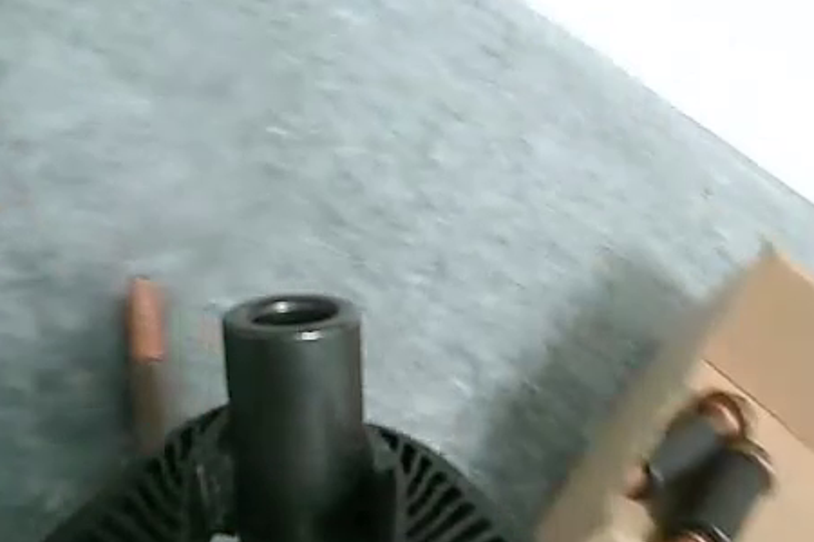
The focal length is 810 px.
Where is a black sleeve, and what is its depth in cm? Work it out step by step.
Location: (292, 371)
Edges: (229, 442), (366, 430)
Span in the image = √((366 - 229)² + (442 - 430)²) = 138 px
True span ≈ 2.0 cm
Distance from the camera = focal length · true span / span in the image = 810 · 2.0 / 138 = 11.7 cm
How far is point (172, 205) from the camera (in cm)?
24.9
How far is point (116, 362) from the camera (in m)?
0.208
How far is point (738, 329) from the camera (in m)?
0.288
